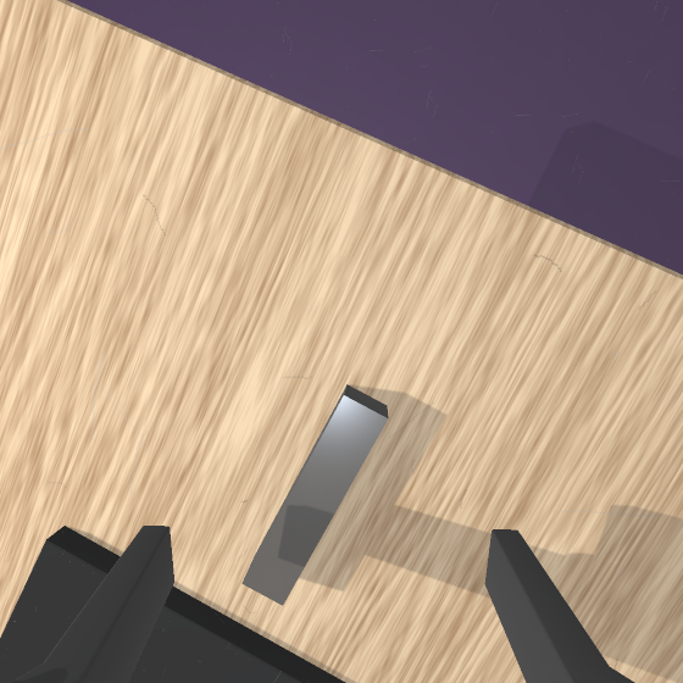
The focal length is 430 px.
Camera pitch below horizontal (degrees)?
81

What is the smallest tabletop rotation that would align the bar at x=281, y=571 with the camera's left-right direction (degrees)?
62

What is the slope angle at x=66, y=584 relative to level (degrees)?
0

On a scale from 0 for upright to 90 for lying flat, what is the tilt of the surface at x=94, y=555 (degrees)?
0

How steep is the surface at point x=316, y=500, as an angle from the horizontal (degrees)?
0

